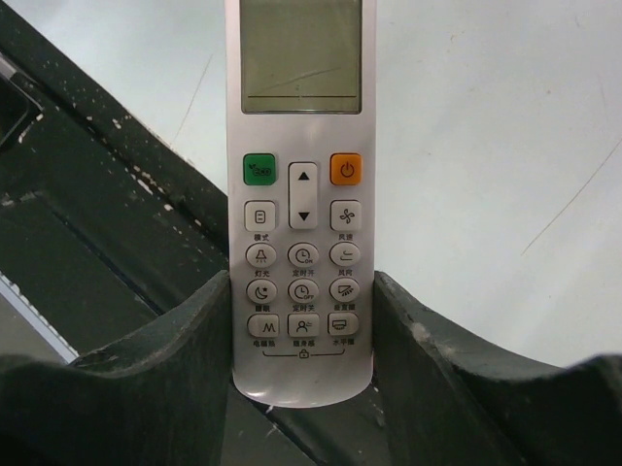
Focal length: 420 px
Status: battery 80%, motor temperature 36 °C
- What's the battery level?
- 80%
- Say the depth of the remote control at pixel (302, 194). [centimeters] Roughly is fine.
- 12 cm
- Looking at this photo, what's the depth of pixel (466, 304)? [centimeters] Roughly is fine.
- 26 cm
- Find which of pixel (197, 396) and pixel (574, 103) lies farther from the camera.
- pixel (574, 103)
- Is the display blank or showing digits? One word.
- Blank
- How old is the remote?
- I can't tell the remote's age from a photo.
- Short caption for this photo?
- Gripper holding a white remote control
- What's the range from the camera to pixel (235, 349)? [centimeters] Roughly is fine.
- 13 cm
